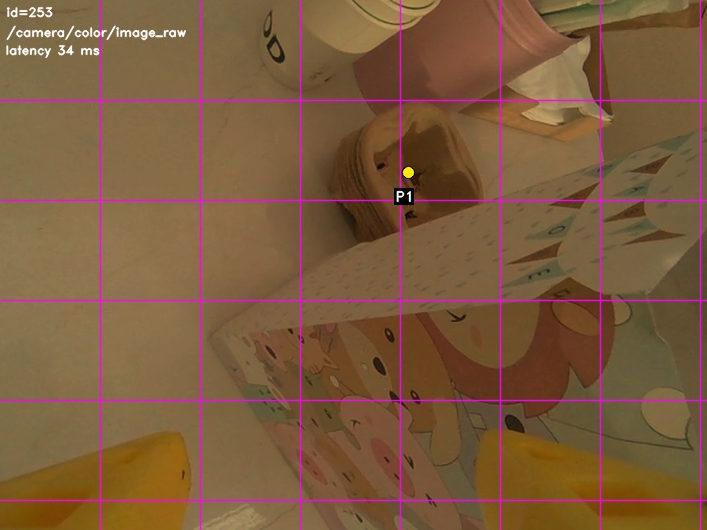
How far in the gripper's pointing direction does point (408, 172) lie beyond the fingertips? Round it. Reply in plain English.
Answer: Something like 31 centimetres.
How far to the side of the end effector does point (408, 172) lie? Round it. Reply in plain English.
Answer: Looks like 6 centimetres to the right.
